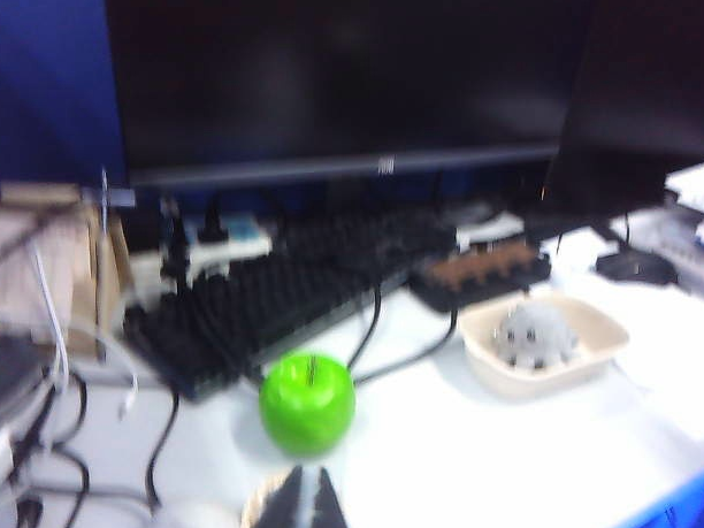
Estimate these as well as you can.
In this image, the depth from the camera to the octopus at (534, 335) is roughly 0.518 m.
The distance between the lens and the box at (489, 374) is 0.508 m.
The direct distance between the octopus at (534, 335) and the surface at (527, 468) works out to 0.131 m.
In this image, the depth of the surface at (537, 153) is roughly 0.788 m.
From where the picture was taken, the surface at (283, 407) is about 0.407 m away.
